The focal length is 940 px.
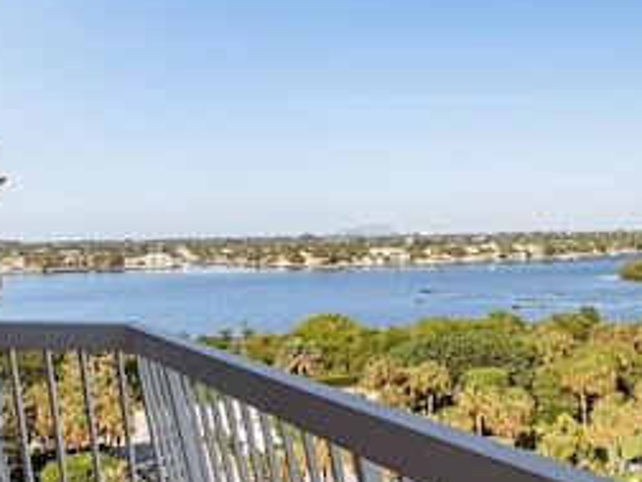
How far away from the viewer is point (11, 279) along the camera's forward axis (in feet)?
56.0

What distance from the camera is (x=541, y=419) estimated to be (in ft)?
97.2

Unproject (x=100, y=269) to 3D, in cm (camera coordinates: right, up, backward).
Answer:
(-360, -49, -1695)

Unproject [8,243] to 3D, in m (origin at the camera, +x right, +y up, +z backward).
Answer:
(-6.19, -0.08, -20.89)

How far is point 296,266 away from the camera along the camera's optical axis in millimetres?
18090

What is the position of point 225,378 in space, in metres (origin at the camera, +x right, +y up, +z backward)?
(-0.19, -0.30, -2.09)

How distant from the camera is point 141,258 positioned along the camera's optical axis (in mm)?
18690

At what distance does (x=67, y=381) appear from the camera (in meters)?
16.0

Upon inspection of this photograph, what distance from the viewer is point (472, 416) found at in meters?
25.8

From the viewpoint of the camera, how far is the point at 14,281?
57.3ft

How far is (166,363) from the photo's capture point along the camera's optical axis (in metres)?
2.49

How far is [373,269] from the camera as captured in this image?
20.3m
